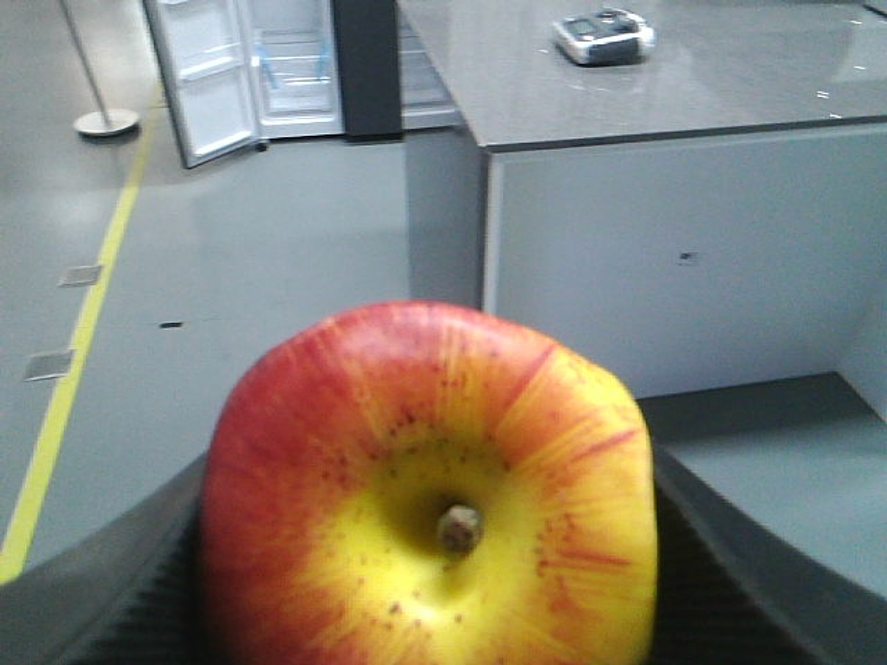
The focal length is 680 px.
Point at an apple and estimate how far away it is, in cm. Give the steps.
Pixel: (430, 485)
Endpoints: (204, 482), (652, 482)
Span in the image = 652 - 204 = 448 px
Real span ≈ 6.1 cm
Depth = focal length × real span / span in the image = 680 × 6.1 / 448 = 9.3 cm
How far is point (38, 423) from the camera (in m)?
1.785
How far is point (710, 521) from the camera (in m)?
0.088
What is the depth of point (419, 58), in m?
1.383
